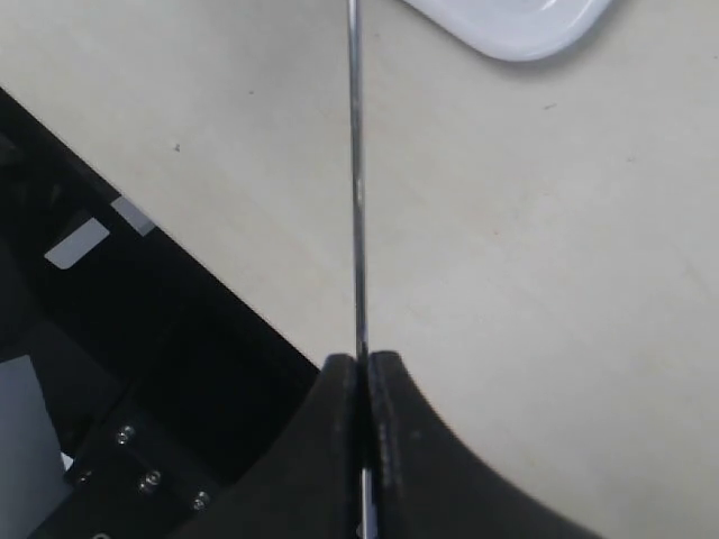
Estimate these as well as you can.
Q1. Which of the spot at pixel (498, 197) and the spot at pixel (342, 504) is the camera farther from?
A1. The spot at pixel (498, 197) is deeper.

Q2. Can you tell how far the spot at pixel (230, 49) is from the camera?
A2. Looks like 0.244 meters.

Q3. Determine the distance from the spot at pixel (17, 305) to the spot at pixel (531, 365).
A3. Best guess: 0.332 meters.

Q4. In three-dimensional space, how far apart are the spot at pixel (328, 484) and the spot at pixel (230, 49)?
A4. Close to 0.216 meters.

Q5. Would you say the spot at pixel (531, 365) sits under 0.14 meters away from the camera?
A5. No

